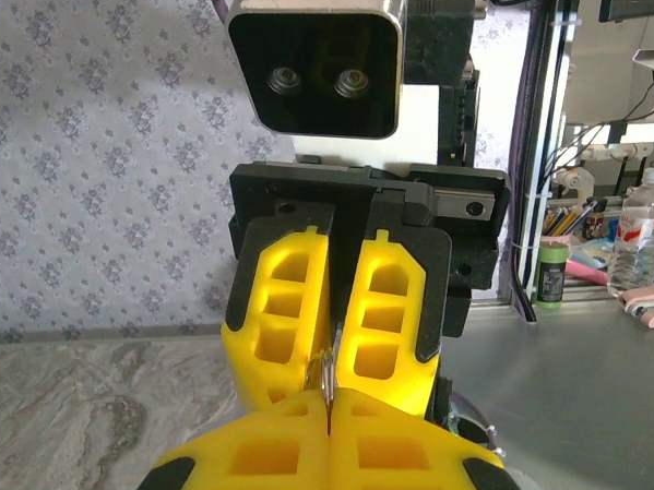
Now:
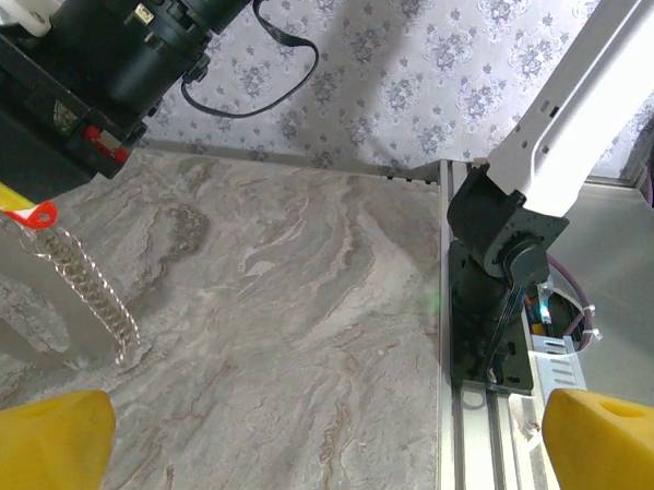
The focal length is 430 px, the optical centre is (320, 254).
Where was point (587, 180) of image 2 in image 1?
[474, 305]
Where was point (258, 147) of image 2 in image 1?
[187, 322]
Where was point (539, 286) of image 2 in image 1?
[448, 417]
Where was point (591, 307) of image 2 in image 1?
[491, 427]
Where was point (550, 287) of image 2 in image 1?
[456, 415]
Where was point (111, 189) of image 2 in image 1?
[45, 393]
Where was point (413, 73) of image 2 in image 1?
hidden
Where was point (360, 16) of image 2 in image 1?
hidden
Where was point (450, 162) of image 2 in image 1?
hidden
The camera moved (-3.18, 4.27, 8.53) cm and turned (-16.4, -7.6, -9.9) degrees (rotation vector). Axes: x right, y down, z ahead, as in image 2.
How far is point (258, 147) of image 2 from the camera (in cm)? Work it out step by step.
Match in image 1: (187, 322)
Lens distortion: small
With the camera's turn undone = (187, 322) rotated by (16.4, 7.6, 9.9) degrees = (248, 180)
Shift in y = 180 − 147 = 33 px
Pixels from centre = 180 − 254 = -74 px
Depth = (focal length × move down − pixels from centre × move ahead) ÷ shift = (430 × 4.27 − (-74) × 8.53) ÷ 33 = (1836.1 − (-631.22)) ÷ 33 = 2467.32 ÷ 33 = 74.8 cm
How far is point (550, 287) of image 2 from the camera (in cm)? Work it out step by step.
Match in image 1: (456, 415)
Lens distortion: small
With the camera's turn undone = (456, 415) rotated by (16.4, 7.6, 9.9) degrees = (490, 314)
Shift in x = 490 − 550 = -60 px
Pixels from centre = 490 − 320 = 170 px
Depth = (focal length × move right − pixels from centre × move ahead) ÷ shift = (430 × (-3.18) − 170 × 8.53) ÷ (-60) = (-1367.4 − 1450.1) ÷ (-60) = -2817.5 ÷ (-60) = 47.0 cm
